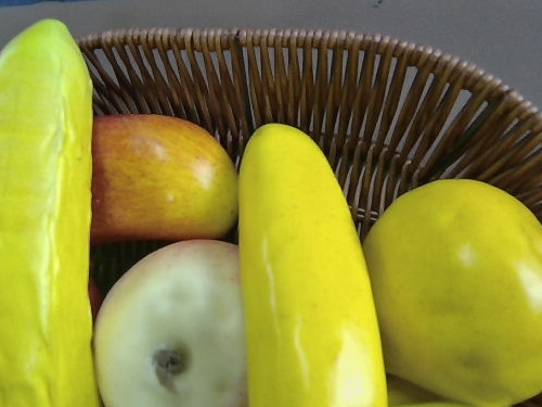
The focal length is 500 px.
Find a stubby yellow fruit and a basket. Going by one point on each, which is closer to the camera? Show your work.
Stubby yellow fruit: pixel (484, 307), depth ≈ 14.7 cm
Basket: pixel (402, 115), depth ≈ 21.0 cm
Compare the depths: 14.7 < 21.0
Closer to the camera: stubby yellow fruit
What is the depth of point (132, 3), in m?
0.273
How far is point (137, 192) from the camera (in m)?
0.192
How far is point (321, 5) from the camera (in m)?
0.247
